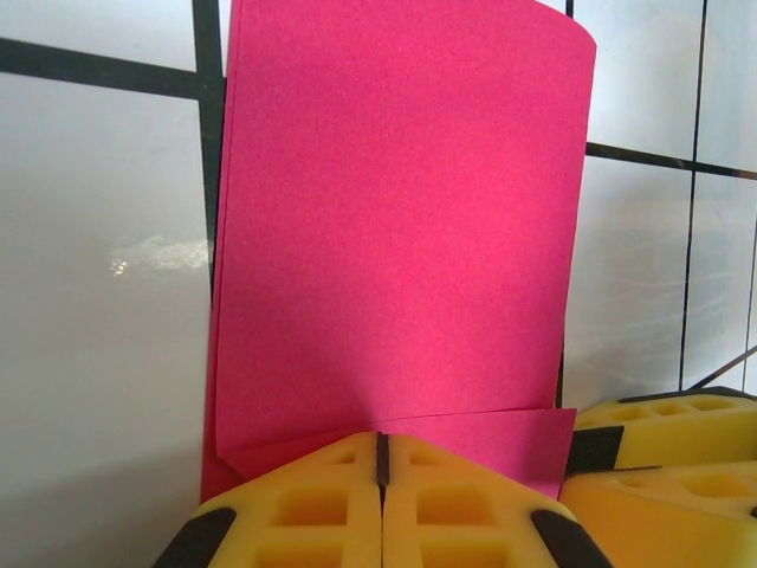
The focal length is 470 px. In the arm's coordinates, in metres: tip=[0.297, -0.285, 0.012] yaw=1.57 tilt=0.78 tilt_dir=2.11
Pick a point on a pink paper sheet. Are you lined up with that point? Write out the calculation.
Pink paper sheet: pixel (406, 136)
Going straight down, the gripper lands at: (372, 451)
Error right in the image ≈ 0.007 m
Error up in the image ≈ 0.064 m
Image right, in the arm's axes = (cos(yaw), sin(yaw)) = (cos(1.57), sin(1.57)) = (0.001, 1.000)
Image up, in the arm's axes = (-sin(yaw), cos(yaw)) = (-1.000, 0.001)
Move = error right * image right + error up * image up = 0.007 * (0.001, 1.000) + 0.064 * (-1.000, 0.001) = (-0.064, 0.007) m
Target = tip + move = (0.297, -0.285) + (-0.064, 0.007) = (0.233, -0.278) m
Length of the move = sqrt((-0.064)^2 + 0.007^2) = 0.064 m
Lined up (within 0.02 m)? 0.064 >= 0.02, so no
